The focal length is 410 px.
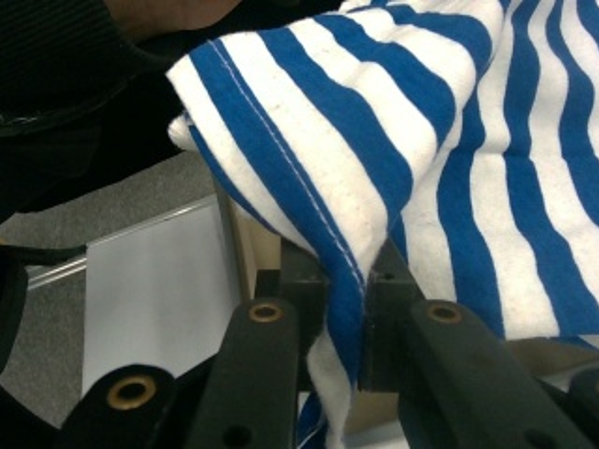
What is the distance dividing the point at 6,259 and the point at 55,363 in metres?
0.991

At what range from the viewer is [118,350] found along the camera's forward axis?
26.2 cm

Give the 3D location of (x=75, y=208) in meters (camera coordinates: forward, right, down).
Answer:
(1.350, -0.754, -0.054)

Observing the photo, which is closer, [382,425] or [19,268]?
[382,425]

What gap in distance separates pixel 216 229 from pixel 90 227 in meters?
1.162

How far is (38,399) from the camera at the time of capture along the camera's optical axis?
3.301 feet

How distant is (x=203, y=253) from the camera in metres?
0.291

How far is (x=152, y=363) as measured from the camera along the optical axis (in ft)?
0.828

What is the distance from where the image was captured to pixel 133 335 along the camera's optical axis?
26.6cm

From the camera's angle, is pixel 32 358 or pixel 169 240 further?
pixel 32 358

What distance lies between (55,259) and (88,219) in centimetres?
16.6

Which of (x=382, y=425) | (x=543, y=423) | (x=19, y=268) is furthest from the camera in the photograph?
(x=19, y=268)

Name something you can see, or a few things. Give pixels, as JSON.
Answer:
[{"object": "cloth", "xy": [420, 158]}]

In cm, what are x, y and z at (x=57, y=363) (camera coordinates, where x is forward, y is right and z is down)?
(104.7, -63.5, 36.6)

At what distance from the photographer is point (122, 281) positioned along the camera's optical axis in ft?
0.962

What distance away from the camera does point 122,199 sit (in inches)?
52.35

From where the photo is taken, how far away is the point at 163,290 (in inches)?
11.04

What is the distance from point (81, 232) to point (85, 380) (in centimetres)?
117.5
